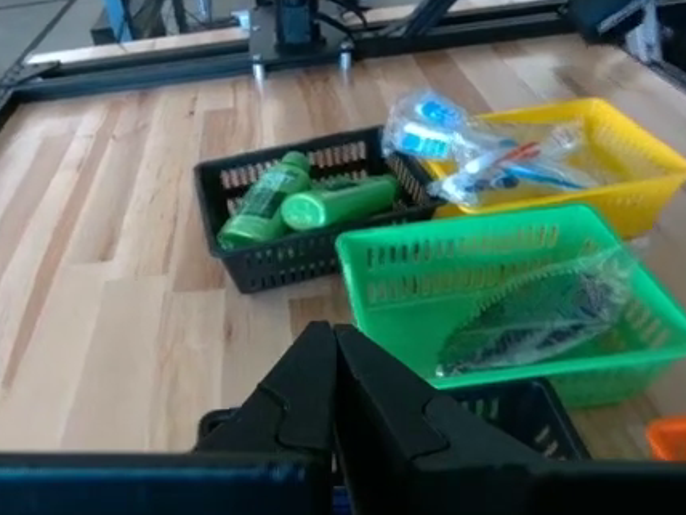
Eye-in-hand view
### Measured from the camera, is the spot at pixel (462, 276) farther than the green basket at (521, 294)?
Yes.

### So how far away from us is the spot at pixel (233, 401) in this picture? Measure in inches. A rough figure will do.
12 in.

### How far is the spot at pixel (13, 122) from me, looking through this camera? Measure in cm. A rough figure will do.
59 cm.

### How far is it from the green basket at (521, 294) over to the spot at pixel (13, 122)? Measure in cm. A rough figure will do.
60 cm.

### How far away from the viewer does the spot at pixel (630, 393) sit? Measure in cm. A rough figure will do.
28 cm.

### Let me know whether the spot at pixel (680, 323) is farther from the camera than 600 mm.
No.

